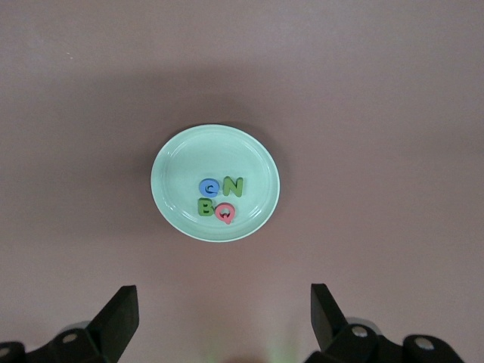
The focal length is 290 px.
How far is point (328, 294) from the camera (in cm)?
13.4
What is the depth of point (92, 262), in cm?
54.8
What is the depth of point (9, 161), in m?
0.470
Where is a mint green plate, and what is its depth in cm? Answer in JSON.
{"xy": [214, 151], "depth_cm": 45.2}
